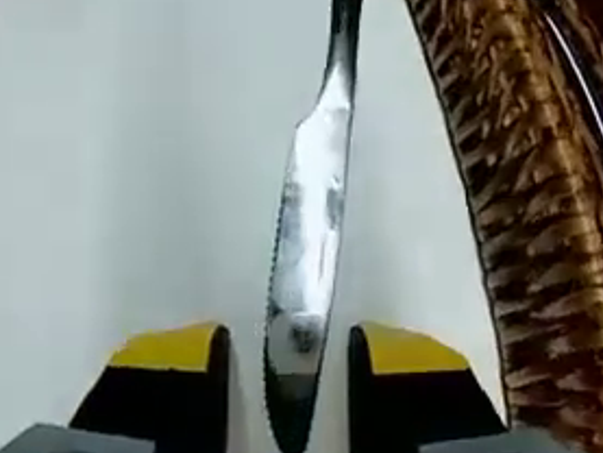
1. Distance of the point at (11,299) from camera < 70 mm? Write 1 for yes and 0 for no.
0
2. Less than 70 mm from the camera: is that where the wicker cutlery basket located at (488,81) is? Write 1 for yes and 0 for no.
0
3. What's the depth to the table knife located at (312,184)? In mm, please. Leave out the unit.
146
4. Is the point at (499,397) nearer the camera than the white table located at (127,51) is? Write 1 for yes and 0 for no.
1
5. How distant is the table knife located at (312,184) from the white table located at (127,51)? In mm, please. Leave out the unit.
88
6. How far does the wicker cutlery basket located at (488,81) sit from the point at (107,229)? In mm, please. Leave out the unit.
125
7. Which is more close to camera, the point at (399,336) or the point at (142,116)?
point at (399,336)
